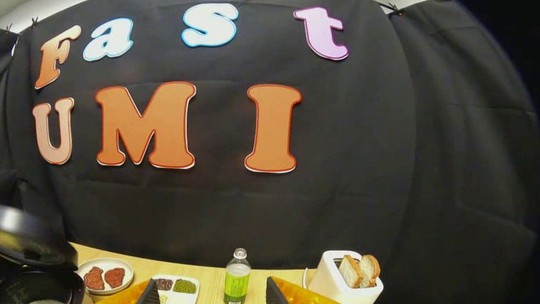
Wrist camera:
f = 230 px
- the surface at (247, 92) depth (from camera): 27 inches
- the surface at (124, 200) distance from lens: 25 inches
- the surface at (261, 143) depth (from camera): 27 inches
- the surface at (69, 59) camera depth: 22 inches
